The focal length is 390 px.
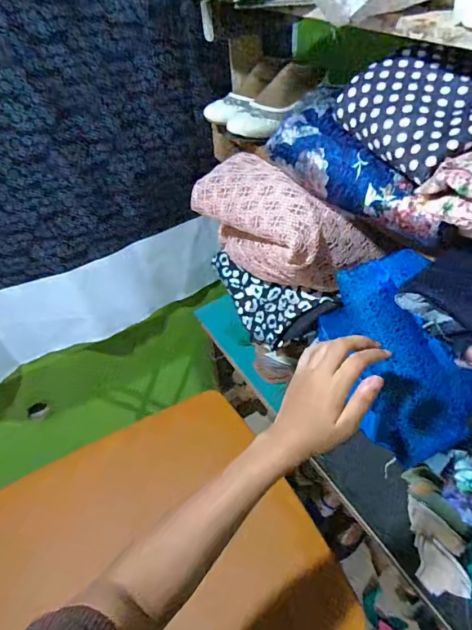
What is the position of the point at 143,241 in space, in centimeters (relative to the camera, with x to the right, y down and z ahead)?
(-22.7, -18.1, 97.2)

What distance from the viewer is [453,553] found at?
25.98 inches

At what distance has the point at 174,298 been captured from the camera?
1.114m

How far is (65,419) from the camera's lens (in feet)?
4.006

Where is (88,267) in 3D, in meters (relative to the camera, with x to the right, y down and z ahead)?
(-0.348, -0.111, 0.931)

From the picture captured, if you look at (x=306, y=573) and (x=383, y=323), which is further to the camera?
(x=306, y=573)

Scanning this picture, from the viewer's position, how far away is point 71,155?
0.759 m

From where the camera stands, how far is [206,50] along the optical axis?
0.765 metres

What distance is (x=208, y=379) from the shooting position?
56.23 inches

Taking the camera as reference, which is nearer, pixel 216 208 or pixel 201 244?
pixel 216 208

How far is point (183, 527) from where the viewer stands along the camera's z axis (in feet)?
1.159

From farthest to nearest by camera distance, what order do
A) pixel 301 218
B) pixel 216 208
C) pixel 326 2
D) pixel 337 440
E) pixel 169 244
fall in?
pixel 169 244 → pixel 216 208 → pixel 301 218 → pixel 326 2 → pixel 337 440

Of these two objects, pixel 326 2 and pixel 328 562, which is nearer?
pixel 326 2

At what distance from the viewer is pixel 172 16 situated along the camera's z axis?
0.718m

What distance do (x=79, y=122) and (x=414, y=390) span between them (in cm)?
72.6

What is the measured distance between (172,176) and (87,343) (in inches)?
20.38

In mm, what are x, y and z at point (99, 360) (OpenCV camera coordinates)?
(-409, 138, 1188)

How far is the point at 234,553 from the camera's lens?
0.567 m

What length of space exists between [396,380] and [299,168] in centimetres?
31.5

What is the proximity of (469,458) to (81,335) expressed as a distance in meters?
0.922

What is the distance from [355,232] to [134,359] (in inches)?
34.42

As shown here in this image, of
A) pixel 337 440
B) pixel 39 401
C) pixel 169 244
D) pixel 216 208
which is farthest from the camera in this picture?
pixel 39 401

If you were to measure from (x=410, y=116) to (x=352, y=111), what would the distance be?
2.88 inches
